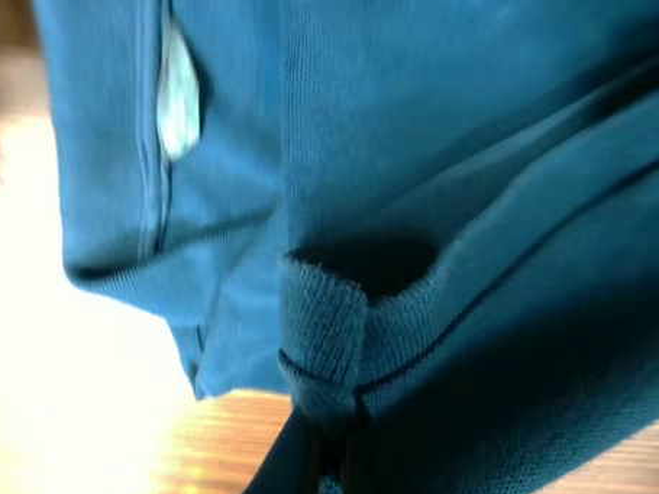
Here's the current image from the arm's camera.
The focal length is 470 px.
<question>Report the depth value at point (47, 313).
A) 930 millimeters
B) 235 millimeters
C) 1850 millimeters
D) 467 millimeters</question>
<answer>B</answer>
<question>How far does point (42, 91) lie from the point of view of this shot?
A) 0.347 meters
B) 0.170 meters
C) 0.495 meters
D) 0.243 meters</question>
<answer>B</answer>
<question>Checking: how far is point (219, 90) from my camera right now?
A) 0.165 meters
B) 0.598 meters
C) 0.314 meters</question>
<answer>A</answer>
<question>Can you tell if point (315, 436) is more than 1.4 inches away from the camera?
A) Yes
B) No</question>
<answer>A</answer>
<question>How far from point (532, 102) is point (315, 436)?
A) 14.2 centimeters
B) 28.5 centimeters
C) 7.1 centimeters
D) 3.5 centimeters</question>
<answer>A</answer>
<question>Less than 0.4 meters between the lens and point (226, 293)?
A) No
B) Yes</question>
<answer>B</answer>
